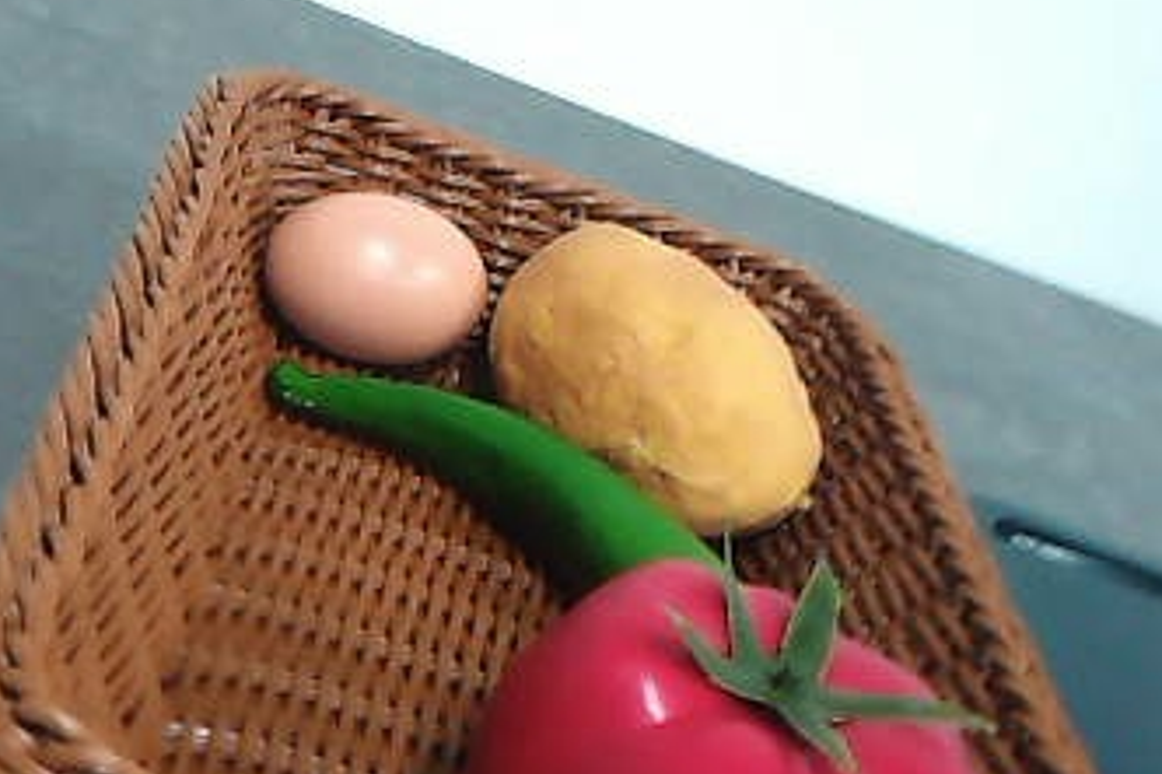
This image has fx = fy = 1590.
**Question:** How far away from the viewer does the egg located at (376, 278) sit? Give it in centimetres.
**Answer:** 39 centimetres

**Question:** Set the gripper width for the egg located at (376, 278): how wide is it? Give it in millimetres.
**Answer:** 58 millimetres

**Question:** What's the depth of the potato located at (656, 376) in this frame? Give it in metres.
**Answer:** 0.37 metres

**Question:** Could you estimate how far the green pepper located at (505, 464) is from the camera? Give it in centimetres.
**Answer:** 36 centimetres

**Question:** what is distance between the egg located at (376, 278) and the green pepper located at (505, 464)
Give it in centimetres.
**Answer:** 6 centimetres

